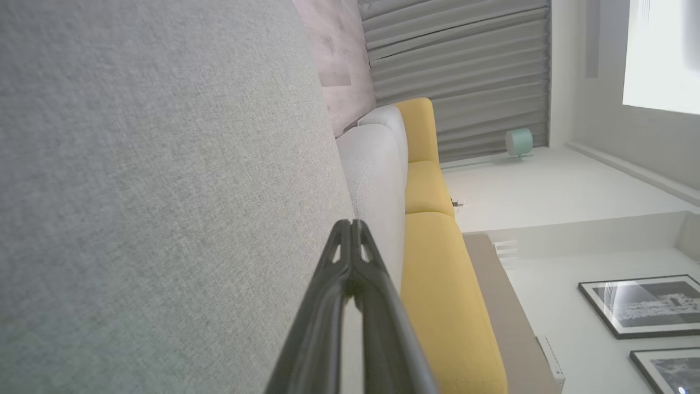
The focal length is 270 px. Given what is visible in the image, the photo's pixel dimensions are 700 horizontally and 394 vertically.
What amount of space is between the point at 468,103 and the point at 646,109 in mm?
1654

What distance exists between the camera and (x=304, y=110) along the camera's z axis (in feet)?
1.013

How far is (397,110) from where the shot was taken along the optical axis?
2.431m

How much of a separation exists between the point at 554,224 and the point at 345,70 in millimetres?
1883

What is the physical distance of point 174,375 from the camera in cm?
12.5

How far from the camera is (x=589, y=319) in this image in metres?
1.394

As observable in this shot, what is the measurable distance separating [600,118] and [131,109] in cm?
383.0

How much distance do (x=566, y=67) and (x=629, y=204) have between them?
1949mm

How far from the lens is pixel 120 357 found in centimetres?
10.6

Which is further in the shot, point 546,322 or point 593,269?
point 593,269

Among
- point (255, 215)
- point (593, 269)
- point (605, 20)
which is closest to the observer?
point (255, 215)

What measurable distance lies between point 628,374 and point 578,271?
75.0cm

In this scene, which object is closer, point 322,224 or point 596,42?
point 322,224

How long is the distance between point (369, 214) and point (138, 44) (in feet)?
1.898

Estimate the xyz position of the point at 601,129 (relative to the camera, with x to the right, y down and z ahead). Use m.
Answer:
(2.623, -0.821, 2.673)

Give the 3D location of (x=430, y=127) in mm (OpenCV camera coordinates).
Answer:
(826, -827, 2722)

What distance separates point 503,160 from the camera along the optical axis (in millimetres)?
3209

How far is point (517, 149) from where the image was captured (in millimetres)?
2917

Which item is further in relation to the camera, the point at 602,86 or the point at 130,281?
the point at 602,86

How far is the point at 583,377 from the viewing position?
3.774 ft

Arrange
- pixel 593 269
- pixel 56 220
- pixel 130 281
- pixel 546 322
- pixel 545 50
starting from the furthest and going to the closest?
pixel 545 50
pixel 593 269
pixel 546 322
pixel 130 281
pixel 56 220

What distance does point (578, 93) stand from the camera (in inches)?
115.79

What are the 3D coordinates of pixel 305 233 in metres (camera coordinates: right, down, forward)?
(-0.042, 0.024, 0.258)
